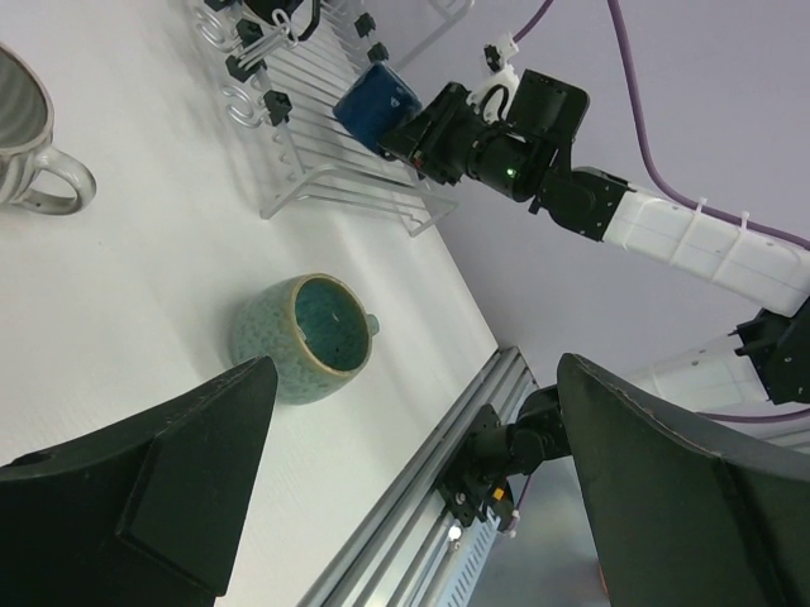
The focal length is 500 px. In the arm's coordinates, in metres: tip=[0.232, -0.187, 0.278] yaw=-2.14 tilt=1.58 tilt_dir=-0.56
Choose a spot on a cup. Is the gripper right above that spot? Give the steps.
Cup: pixel (310, 323)
Where the gripper would land: (69, 532)
Error right in the picture ≈ 0.109 m
Error up in the picture ≈ 0.200 m
Picture right, in the arm's axes = (cos(yaw), sin(yaw)) = (cos(-2.14), sin(-2.14)) = (-0.539, -0.842)
Picture up, in the arm's axes = (-sin(yaw), cos(yaw)) = (0.842, -0.539)
Move = error right · picture right + error up · picture up = 0.109 · (-0.539, -0.842) + 0.200 · (0.842, -0.539) = (0.110, -0.200) m
Goal = tip + move = (0.232, -0.187) + (0.110, -0.200) = (0.342, -0.387) m
Distance to move = √(0.110² + (-0.200)²) = 0.228 m
Lined up (within 0.02 m)? 0.228 ≥ 0.02, so no
